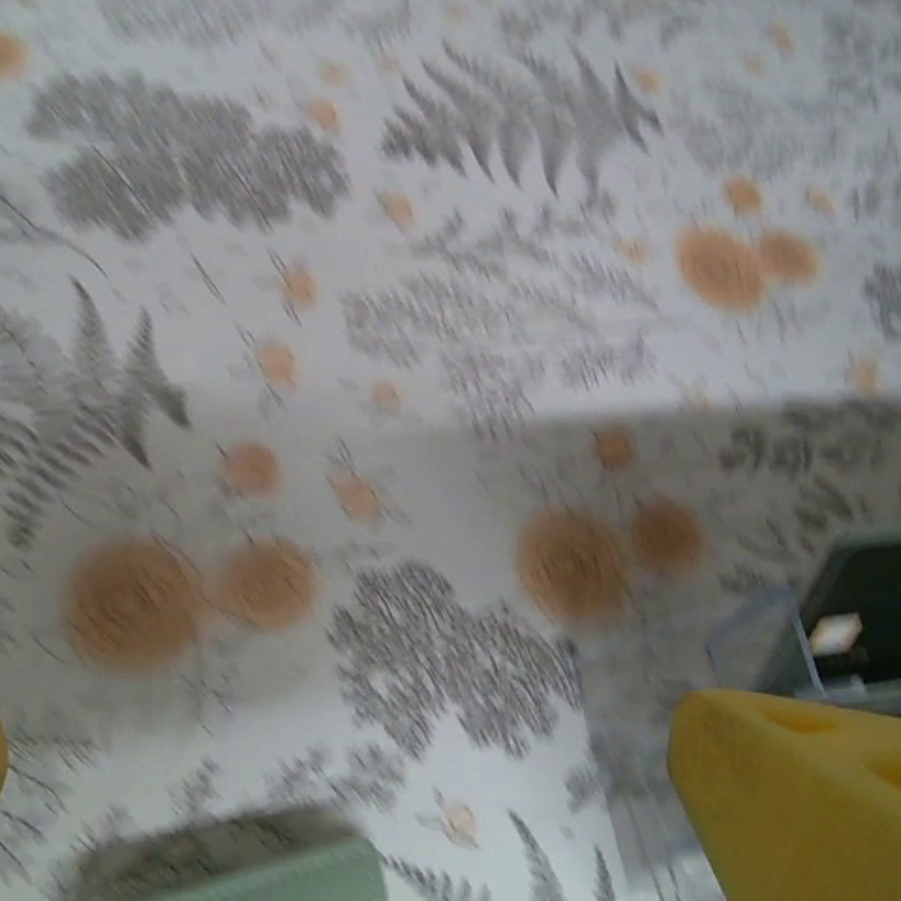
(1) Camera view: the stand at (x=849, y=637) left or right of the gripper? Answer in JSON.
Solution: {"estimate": "right"}
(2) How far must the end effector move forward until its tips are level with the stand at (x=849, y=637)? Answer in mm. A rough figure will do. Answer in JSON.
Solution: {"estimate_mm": 59}
